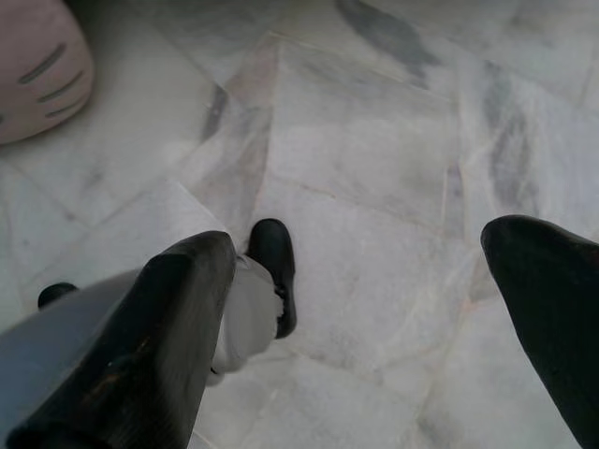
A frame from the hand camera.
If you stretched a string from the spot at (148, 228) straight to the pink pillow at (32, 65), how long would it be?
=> Approx. 27.2 cm
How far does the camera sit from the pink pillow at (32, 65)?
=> Approx. 42.7 cm
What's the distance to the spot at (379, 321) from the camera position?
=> Approx. 65.0 cm
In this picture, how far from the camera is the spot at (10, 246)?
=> Approx. 58.9 cm
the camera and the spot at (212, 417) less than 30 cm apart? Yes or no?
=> No
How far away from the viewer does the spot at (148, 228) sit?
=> Approx. 61.1 cm
